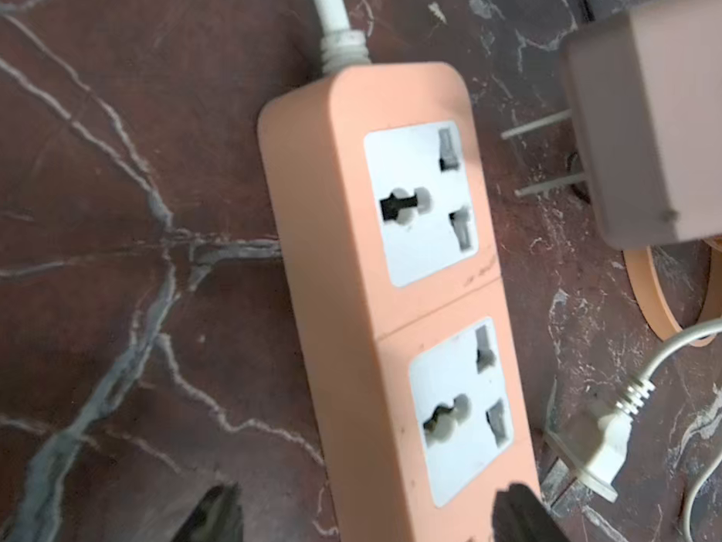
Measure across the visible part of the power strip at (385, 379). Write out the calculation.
True size ≈ 5.6 cm
Edge pixels: (312, 393), (514, 356)
Size in the image = √((514 − 312)² + (393 − 356)²) = 205 px
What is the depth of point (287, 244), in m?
0.127
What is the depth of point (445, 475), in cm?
12.3
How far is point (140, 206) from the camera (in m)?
0.113
